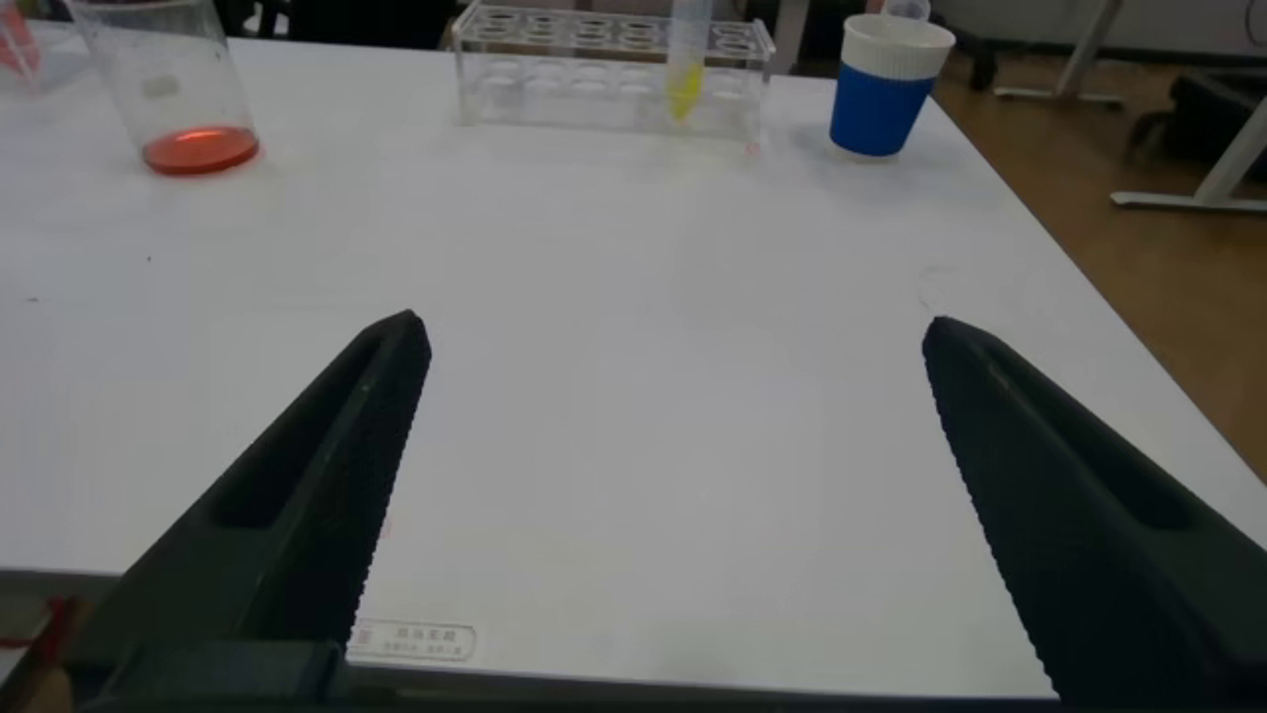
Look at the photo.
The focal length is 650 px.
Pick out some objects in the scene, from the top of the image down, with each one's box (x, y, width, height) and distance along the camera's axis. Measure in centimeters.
beaker with red liquid: [67, 0, 192, 174]; 39.4 cm
test tube with yellow liquid: [667, 0, 46, 125]; 48.5 cm
blue and white cup: [829, 14, 125, 142]; 44.8 cm

